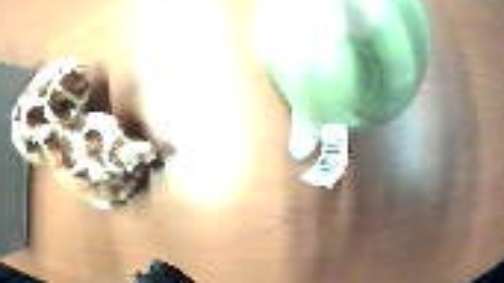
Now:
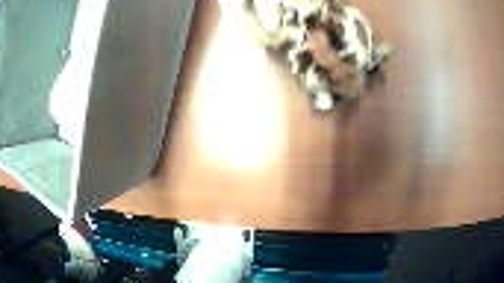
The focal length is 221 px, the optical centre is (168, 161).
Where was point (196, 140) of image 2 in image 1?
[44, 220]
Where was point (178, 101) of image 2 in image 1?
[31, 188]
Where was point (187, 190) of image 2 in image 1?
[47, 260]
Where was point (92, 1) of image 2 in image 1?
out of view
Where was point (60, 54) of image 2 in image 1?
out of view
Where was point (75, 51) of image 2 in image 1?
out of view
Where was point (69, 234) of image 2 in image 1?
hidden
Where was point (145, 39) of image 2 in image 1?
out of view
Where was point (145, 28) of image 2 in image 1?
out of view
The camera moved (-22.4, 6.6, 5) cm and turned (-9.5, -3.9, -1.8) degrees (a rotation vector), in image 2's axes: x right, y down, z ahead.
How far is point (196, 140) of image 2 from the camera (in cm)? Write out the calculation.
Same point in image 1: (44, 220)
Lens distortion: too large to triangulate
Depth ~ 30.6 cm
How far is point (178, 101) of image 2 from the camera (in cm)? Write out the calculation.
Same point in image 1: (31, 188)
Lens distortion: too large to triangulate
Depth ~ 30.5 cm
